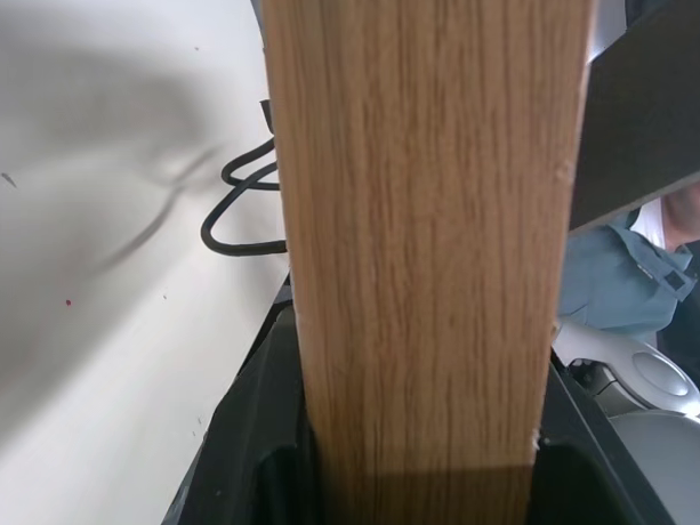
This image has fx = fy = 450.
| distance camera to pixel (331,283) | 0.056 m |
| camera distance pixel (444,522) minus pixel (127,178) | -0.238 m |
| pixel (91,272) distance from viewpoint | 0.250 m |
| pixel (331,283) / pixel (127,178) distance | 0.288 m |
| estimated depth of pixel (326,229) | 0.056 m |
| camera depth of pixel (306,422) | 0.063 m |
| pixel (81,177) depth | 0.261 m |
